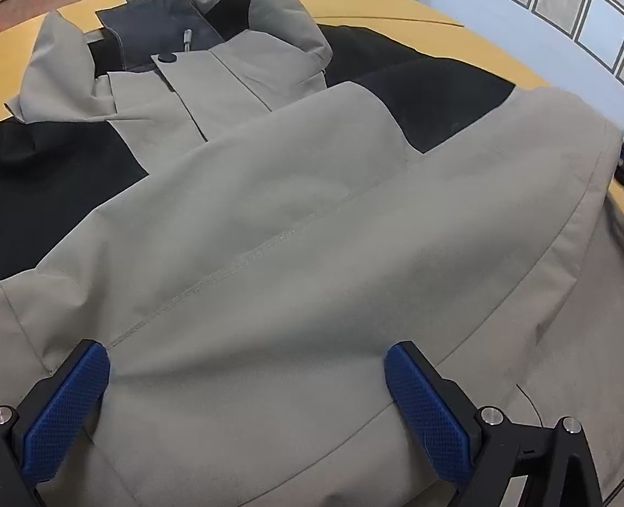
Of the spot at pixel 144,307 and the spot at pixel 95,95, the camera is farther from the spot at pixel 95,95.
The distance from the camera to the spot at pixel 445,298 comes out to thirteen centimetres.
The real-world distance between the spot at pixel 445,298 and the spot at pixel 47,116 is approximately twenty-three centimetres.
The spot at pixel 47,116 appears at a camera distance of fourteen centimetres.
Between the spot at pixel 335,14 and the spot at pixel 473,345, the one more in the foreground is the spot at pixel 473,345.
The spot at pixel 95,95 lies at a distance from the spot at pixel 144,307 of about fifteen centimetres.
